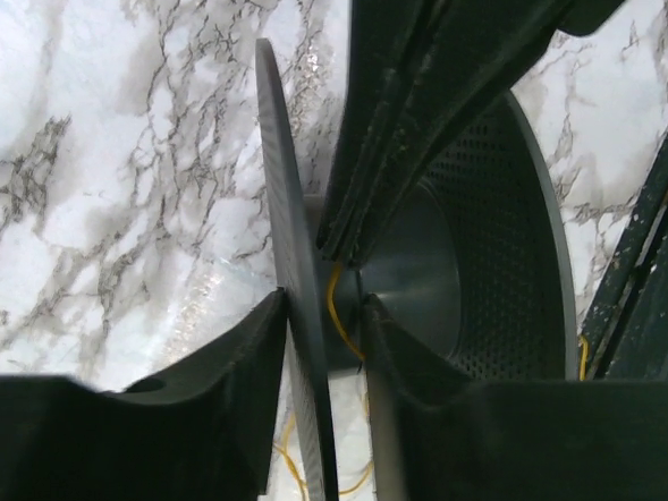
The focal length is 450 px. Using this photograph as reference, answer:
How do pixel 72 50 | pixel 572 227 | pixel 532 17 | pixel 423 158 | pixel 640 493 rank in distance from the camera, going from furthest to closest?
1. pixel 572 227
2. pixel 72 50
3. pixel 423 158
4. pixel 532 17
5. pixel 640 493

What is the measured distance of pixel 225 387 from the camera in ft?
0.252

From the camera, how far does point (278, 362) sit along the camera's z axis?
11.3cm

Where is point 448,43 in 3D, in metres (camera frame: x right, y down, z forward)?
(0.018, -0.033, 0.071)

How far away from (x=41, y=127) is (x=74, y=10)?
76 millimetres

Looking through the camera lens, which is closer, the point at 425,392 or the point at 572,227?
the point at 425,392

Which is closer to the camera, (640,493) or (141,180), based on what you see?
(640,493)

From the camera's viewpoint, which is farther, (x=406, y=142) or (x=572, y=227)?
(x=572, y=227)

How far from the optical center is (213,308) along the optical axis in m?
0.286

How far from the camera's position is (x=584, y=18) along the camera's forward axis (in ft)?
0.352

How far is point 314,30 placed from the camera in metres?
0.299

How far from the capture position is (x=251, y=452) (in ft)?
0.283

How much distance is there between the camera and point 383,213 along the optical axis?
0.310 feet

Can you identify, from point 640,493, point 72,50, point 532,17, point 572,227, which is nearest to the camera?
point 640,493

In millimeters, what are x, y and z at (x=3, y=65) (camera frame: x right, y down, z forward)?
(-199, -112, 269)

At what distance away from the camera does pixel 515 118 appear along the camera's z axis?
16.4 centimetres

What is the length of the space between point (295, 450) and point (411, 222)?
0.190 m

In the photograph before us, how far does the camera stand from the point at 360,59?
0.078 m

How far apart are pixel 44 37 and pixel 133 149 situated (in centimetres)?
8.4

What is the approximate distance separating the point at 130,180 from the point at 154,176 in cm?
1.5

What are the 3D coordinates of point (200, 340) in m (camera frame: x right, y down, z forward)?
(-0.085, 0.057, 0.284)

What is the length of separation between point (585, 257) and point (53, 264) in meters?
0.365

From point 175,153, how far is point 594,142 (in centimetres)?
30.5
